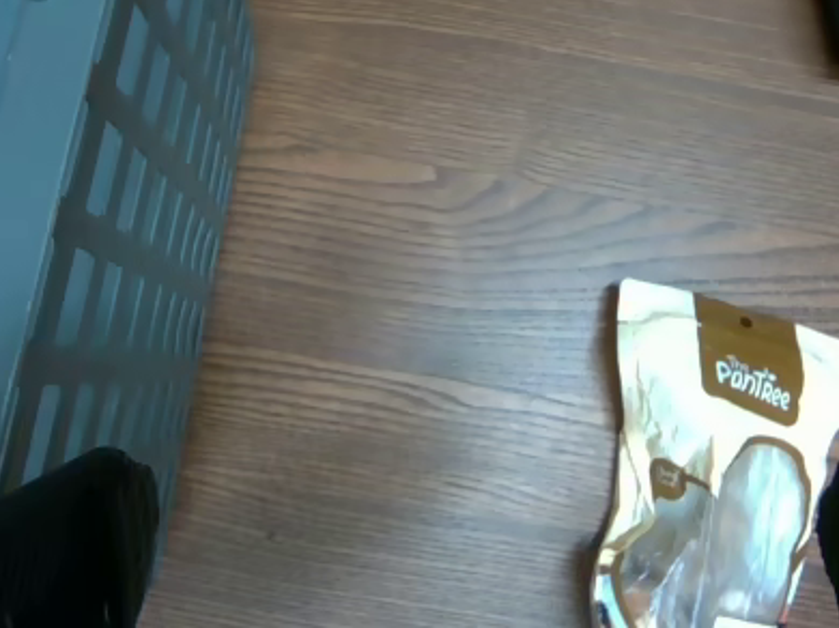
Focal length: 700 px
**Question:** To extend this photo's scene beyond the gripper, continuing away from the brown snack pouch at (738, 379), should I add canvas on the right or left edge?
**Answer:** Left.

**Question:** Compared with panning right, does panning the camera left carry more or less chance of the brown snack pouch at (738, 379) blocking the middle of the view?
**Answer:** Less.

